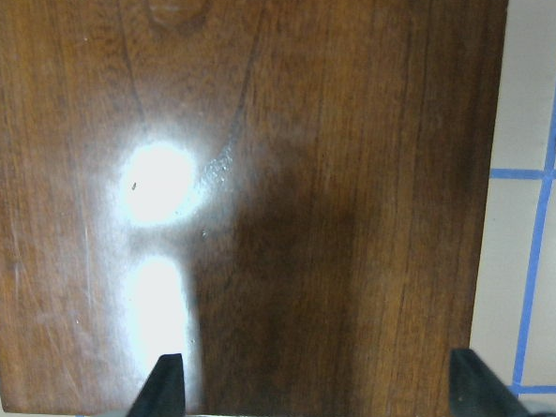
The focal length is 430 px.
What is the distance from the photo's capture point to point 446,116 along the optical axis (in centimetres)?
21.0

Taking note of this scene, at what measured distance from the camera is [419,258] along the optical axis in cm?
22.5

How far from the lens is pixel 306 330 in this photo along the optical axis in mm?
234

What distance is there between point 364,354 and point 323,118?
0.128 metres

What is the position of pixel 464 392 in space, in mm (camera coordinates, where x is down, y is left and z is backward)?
(57, -57, -134)

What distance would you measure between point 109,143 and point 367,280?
0.147 m

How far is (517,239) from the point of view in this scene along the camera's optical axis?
0.444m

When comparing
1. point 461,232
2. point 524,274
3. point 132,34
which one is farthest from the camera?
point 524,274

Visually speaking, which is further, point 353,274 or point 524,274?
point 524,274

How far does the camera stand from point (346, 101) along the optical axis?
0.683 feet

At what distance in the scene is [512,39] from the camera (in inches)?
15.83

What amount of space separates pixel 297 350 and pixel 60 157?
0.157m

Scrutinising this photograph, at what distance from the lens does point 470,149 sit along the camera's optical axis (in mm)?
213

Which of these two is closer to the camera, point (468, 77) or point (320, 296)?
point (468, 77)

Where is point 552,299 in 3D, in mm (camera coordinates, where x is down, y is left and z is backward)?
(97, -291, -459)

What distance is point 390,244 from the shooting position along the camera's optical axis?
0.223 m

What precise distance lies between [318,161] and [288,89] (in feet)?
0.123

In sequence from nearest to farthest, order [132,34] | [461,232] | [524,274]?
[132,34] < [461,232] < [524,274]

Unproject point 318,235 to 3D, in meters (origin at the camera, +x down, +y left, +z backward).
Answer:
(0.014, -0.021, -0.223)

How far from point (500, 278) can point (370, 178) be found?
31.4 cm

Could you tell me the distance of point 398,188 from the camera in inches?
8.55

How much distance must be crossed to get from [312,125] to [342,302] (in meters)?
0.094

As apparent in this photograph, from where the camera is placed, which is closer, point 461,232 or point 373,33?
point 373,33
